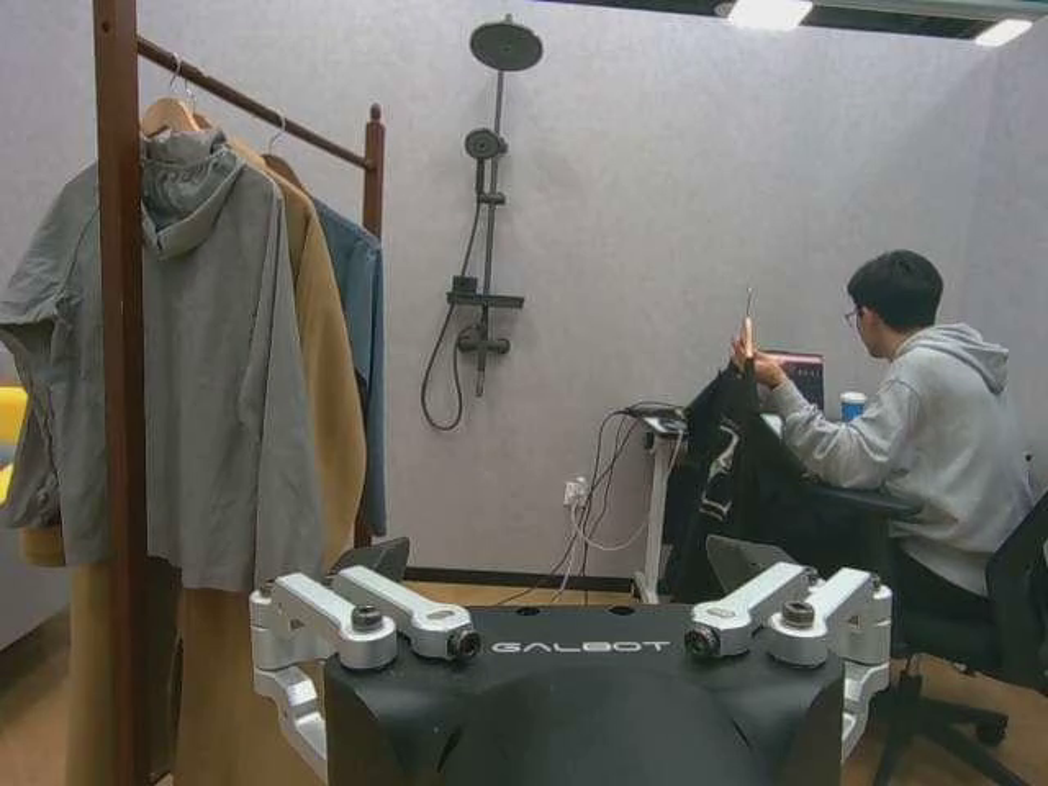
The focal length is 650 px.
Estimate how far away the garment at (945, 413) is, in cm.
145.0
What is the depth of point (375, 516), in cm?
133.5
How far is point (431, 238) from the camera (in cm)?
240.5
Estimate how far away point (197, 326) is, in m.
0.983
